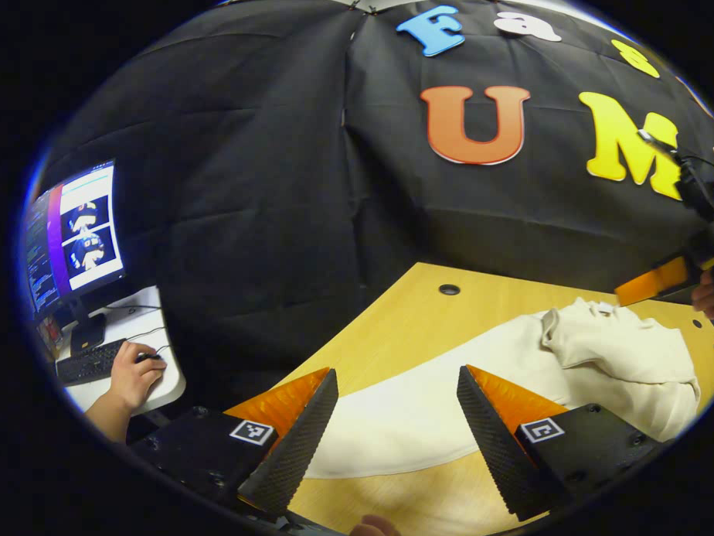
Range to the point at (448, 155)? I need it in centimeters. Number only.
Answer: 59.9
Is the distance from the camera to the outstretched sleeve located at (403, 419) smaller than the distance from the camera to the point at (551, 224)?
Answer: yep
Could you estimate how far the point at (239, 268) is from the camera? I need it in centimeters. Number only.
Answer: 71.4
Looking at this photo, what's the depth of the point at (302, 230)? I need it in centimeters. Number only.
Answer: 77.6
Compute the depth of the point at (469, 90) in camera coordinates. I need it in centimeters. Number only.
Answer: 48.0
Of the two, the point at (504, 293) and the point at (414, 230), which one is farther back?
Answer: point at (414, 230)
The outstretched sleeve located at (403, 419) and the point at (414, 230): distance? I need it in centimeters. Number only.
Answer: 63.4
